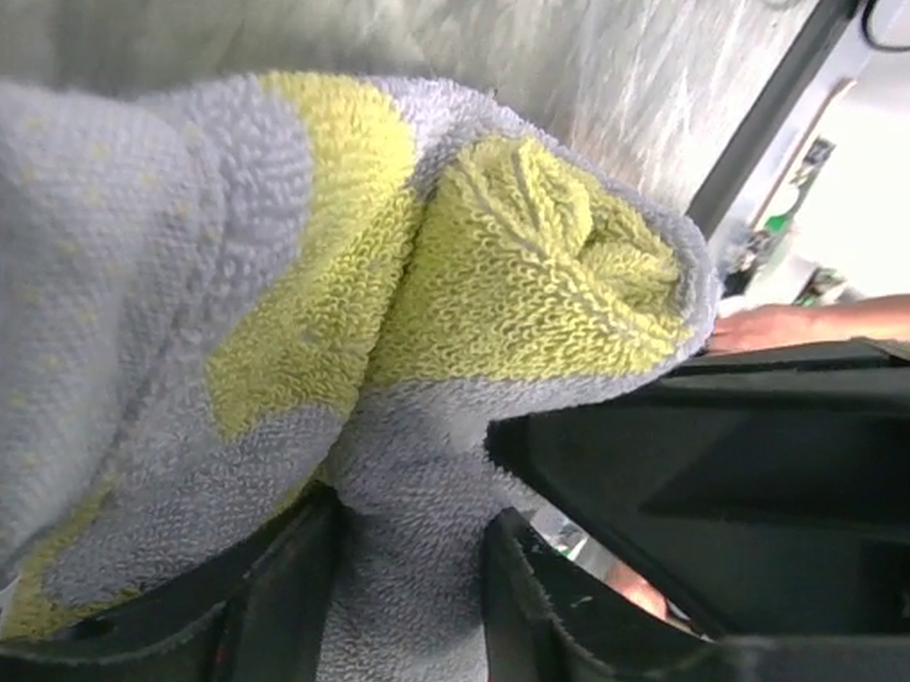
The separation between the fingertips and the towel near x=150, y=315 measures 3.4 in.
